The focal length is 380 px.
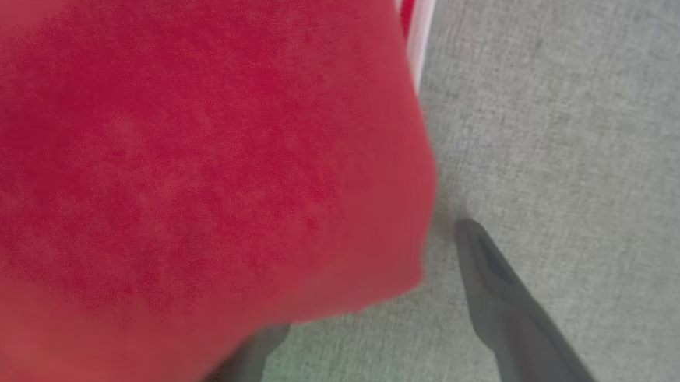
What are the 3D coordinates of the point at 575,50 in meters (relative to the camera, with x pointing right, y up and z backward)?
(0.062, 0.038, -0.092)

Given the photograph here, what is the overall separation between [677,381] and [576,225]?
0.081 m

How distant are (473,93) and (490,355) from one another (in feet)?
0.245

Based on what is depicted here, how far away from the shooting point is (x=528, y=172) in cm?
9.7

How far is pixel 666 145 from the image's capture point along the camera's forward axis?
3.90 inches

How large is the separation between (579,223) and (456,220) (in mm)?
38

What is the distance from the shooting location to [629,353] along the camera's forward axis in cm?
11.0

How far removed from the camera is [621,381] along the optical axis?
0.366 feet

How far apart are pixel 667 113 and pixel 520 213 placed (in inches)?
2.13

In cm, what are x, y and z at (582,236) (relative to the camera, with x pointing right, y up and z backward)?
(7.1, -1.3, -10.1)

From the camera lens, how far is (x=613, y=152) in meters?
0.098

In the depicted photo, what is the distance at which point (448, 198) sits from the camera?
0.097m

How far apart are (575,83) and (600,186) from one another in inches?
1.20

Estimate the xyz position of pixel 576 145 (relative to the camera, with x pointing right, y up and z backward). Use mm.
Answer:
(65, 13, -97)

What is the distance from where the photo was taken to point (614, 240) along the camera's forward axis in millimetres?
102

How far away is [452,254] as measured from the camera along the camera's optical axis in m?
0.099

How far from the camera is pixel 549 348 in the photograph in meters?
0.059
